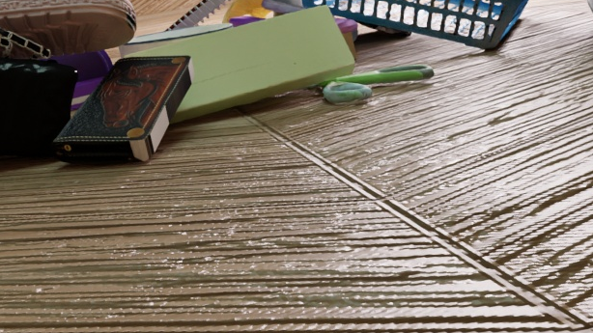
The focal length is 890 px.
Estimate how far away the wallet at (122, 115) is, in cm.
64.8
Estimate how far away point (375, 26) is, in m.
1.159
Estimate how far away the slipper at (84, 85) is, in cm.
95.2
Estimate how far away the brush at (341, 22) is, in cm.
103.7
